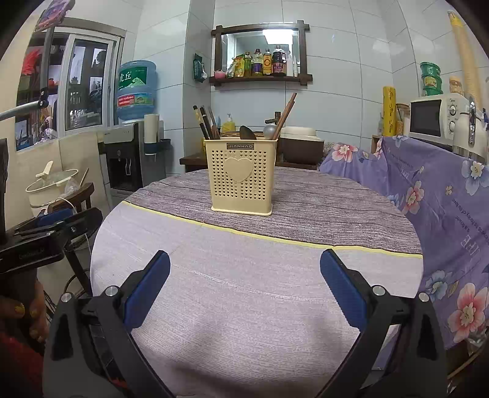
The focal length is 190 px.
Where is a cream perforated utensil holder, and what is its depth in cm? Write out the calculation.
Position in the image: (241, 177)
Endpoints: (209, 176), (273, 177)
Span in pixels = sqrt((273 - 209)**2 + (177 - 176)**2) = 64 px
True span ~ 13.2 cm
Distance from the camera = focal length * true span / span in pixels = 190 * 13.2 / 64 = 39.2 cm
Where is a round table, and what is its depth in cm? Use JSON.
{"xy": [244, 275], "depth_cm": 23.3}
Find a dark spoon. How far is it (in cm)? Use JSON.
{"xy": [247, 132], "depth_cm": 37.6}
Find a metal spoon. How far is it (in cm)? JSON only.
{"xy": [269, 131], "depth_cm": 37.4}
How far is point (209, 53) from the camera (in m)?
1.18
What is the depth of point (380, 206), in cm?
41.1
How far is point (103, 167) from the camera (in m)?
0.98
